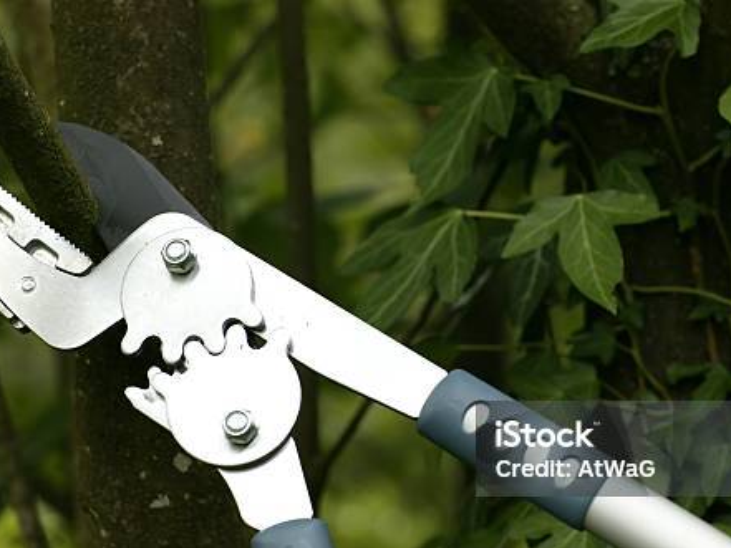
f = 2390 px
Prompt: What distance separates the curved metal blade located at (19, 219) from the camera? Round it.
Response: 115 cm

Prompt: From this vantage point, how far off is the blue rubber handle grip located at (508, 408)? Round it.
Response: 111 cm

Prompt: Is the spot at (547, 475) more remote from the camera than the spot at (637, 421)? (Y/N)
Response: N

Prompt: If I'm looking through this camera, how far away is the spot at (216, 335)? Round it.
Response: 113 cm

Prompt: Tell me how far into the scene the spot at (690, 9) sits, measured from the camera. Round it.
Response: 123 cm

